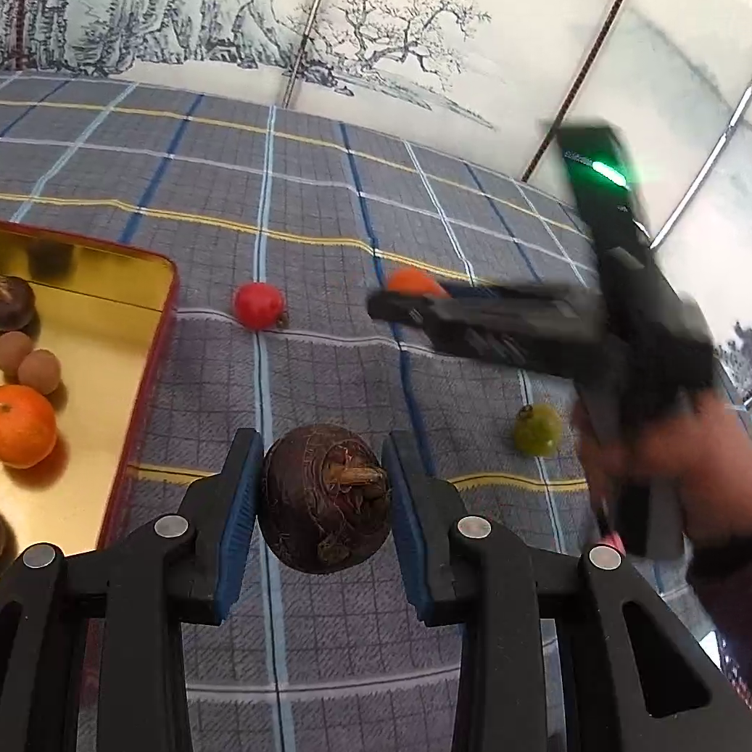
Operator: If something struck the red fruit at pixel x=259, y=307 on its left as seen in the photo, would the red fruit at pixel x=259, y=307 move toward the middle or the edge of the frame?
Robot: The middle
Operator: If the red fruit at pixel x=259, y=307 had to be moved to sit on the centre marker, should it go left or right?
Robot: Right
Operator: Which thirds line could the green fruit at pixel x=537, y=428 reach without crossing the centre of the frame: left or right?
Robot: Right
